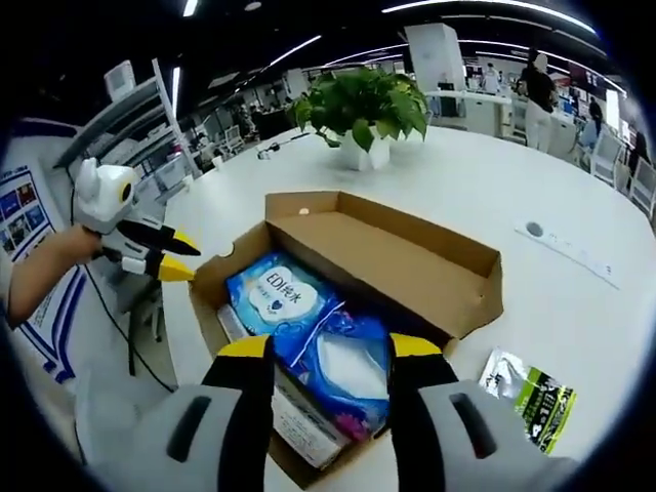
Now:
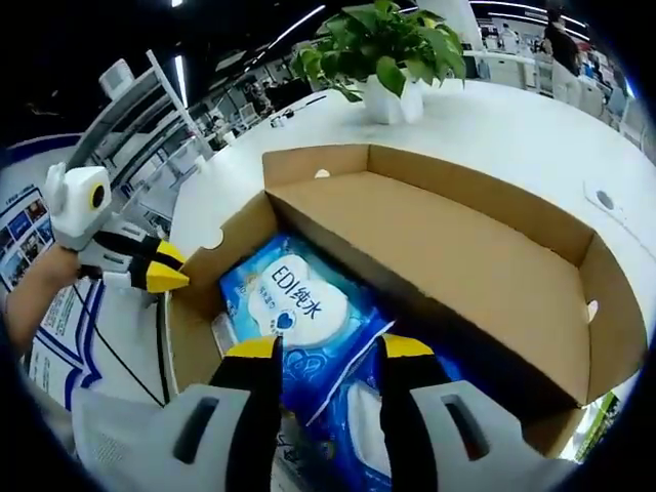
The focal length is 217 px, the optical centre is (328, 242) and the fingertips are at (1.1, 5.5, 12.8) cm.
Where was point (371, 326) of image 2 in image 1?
[330, 304]
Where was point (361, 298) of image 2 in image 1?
[325, 291]
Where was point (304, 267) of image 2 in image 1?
[289, 273]
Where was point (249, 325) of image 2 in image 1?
[249, 311]
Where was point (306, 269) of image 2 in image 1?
[291, 275]
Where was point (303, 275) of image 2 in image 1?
[289, 278]
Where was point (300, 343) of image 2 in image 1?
[287, 317]
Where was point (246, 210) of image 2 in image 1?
[251, 233]
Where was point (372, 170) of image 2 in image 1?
[340, 211]
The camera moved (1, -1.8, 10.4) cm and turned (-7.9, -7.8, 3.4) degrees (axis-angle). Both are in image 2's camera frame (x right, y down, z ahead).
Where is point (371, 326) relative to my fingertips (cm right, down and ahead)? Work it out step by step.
Match in image 1: (330, 304)
Lens distortion: small
Corrected for the turn = (330, 304) rotated by (7.9, 7.8, -3.4) degrees = (362, 272)
Disparity in y = 272 − 326 = -54 px
Pixels from centre = 272 − 242 = 30 px
Depth = (focal length × move down − pixels from centre × move ahead) ÷ disparity = (217 × (-1.8) − 30 × 10.4) ÷ (-54) = (-390.6 − 312) ÷ (-54) = -702.6 ÷ (-54) = 13.0 cm
Right of the camera ≈ 2.7 cm
Down from the camera ≈ 5.4 cm
From the fingertips = (right, down, depth) − fingertips = (2.7, 5.4, 13.0) − (1.1, 5.5, 12.8) = (1.6, -0.1, 0.2) cm
Between the fingers? yes
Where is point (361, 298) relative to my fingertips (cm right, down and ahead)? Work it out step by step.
Match in image 1: (325, 291)
Lens distortion: small
Corrected for the turn = (325, 291) rotated by (7.9, 7.8, -3.4) degrees = (356, 260)
Disparity in y = 260 − 298 = -38 px
Pixels from centre = 260 − 242 = 18 px
Depth = (focal length × move down − pixels from centre × move ahead) ÷ disparity = (217 × (-1.8) − 18 × 10.4) ÷ (-38) = (-390.6 − 187.2) ÷ (-38) = -577.8 ÷ (-38) = 15.2 cm
Right of the camera ≈ 2.3 cm
Down from the camera ≈ 4.1 cm
From the fingertips = (right, down, depth) − fingertips = (2.3, 4.1, 15.2) − (1.1, 5.5, 12.8) = (1.2, -1.4, 2.4) cm
Between the fingers? no
